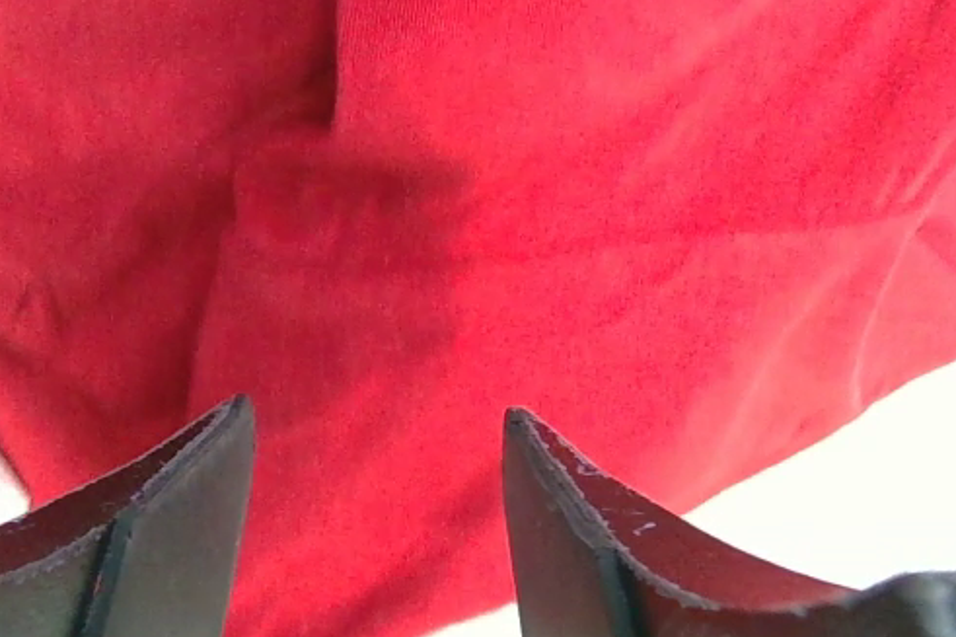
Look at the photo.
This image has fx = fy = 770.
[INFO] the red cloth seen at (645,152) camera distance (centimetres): 18.3
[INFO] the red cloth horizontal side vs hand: right
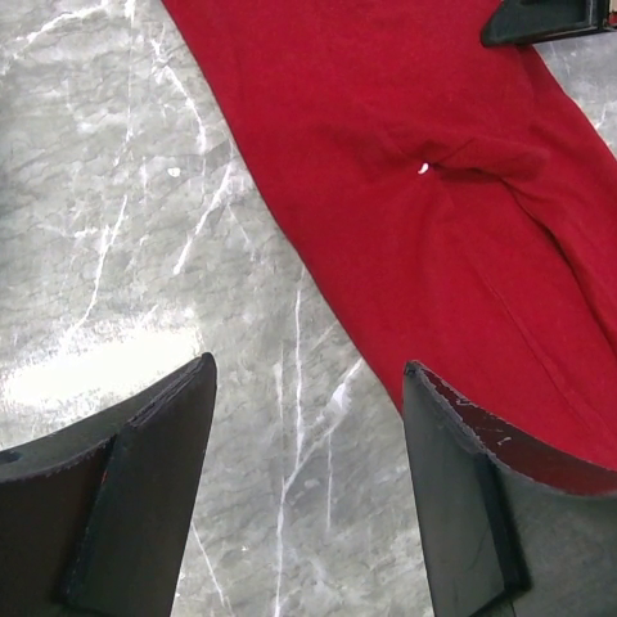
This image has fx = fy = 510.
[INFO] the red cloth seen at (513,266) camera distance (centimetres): 36.1
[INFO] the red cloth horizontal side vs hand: right
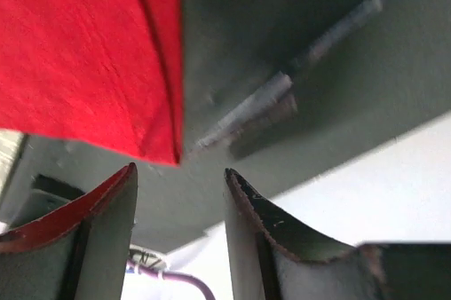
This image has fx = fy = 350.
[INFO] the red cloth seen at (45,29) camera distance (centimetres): 11.6
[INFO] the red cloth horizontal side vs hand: left
